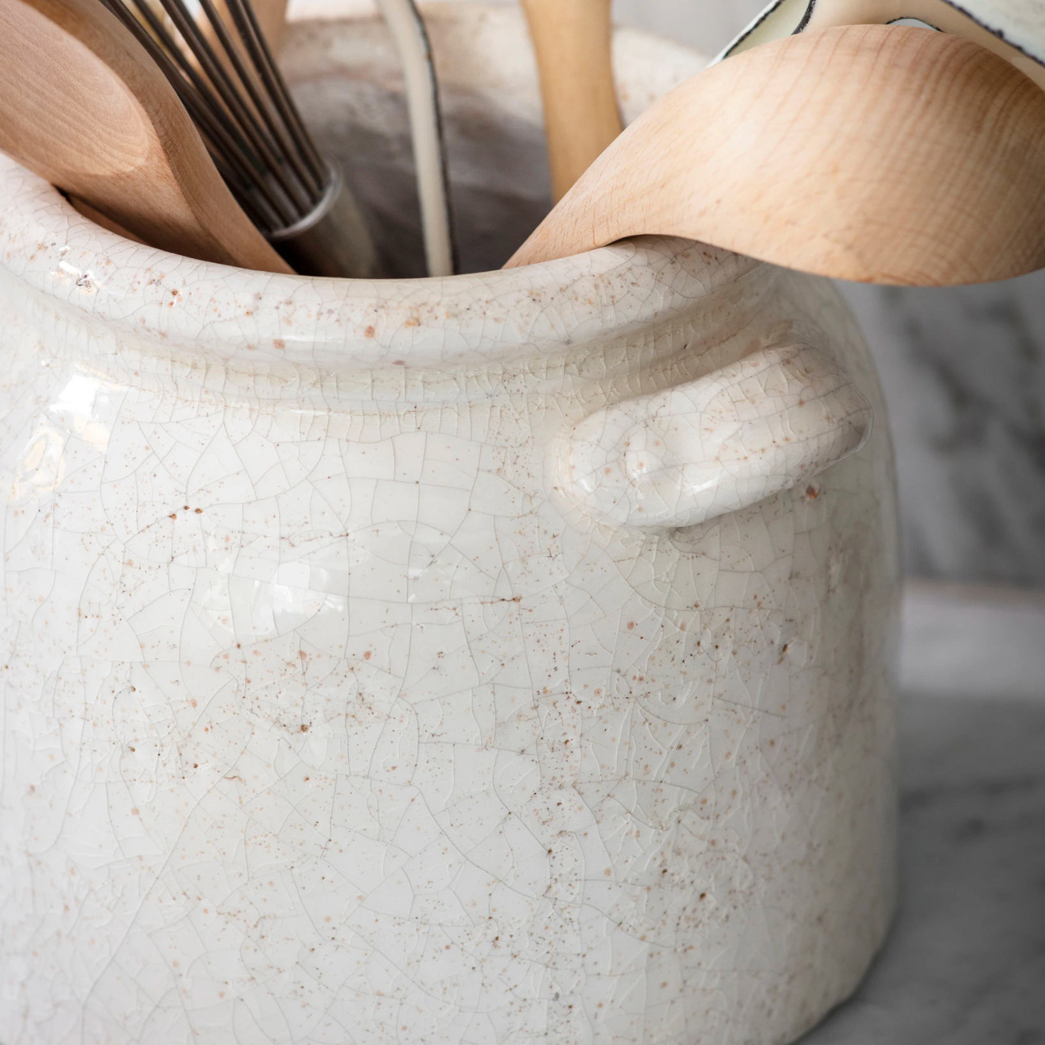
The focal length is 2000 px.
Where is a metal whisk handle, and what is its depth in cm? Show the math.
Pixel: (329, 236)
Edges: (326, 275), (335, 163)
Size in pixels = √((335 - 326)² + (275 - 163)²) = 112 px
Actual size ≈ 2.6 cm
Depth = focal length × actual size / size in pixels = 2000 × 2.6 / 112 = 46.4 cm
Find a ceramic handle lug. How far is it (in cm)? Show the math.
Pixel: (716, 442)
Edges: (559, 486), (863, 398)
Size in pixels = √((863 - 559)² + (486 - 398)²) = 316 px
Actual size ≈ 5.8 cm
Depth = focal length × actual size / size in pixels = 2000 × 5.8 / 316 = 36.7 cm
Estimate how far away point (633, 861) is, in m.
0.39
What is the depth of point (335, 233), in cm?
45.8
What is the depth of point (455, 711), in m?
0.37
